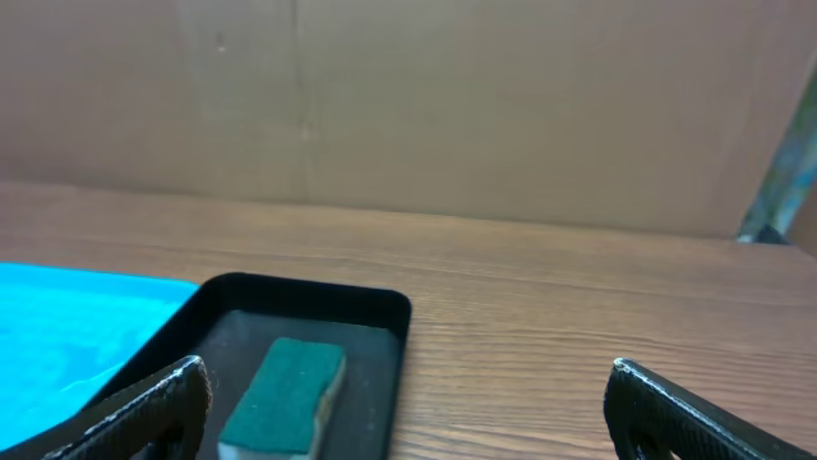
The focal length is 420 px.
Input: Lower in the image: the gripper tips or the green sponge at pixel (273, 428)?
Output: The green sponge at pixel (273, 428)
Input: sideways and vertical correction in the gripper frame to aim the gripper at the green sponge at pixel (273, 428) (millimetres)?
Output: Left by 80 mm / down by 144 mm
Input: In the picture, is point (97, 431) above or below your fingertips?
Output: Below
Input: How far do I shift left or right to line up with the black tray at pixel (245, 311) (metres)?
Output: Left by 0.15 m
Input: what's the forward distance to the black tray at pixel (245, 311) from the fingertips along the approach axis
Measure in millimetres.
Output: 250 mm
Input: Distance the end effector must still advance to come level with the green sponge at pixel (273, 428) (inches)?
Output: 4 in
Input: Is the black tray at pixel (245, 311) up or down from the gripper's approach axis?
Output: Down
